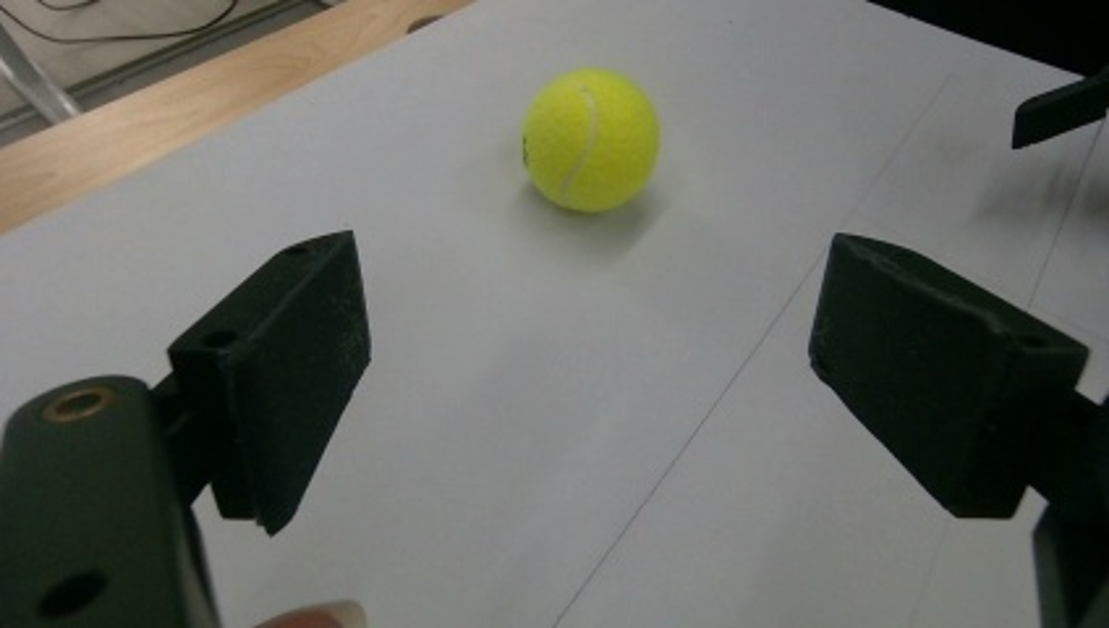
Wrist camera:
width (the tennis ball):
61 millimeters
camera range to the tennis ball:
247 millimeters
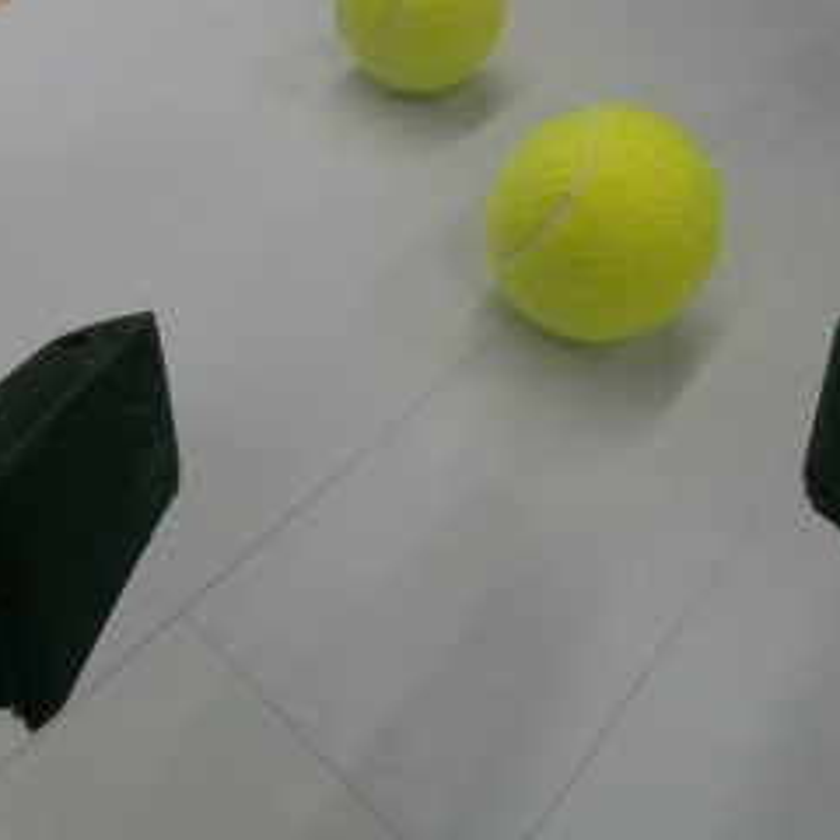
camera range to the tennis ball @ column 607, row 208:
191 millimeters
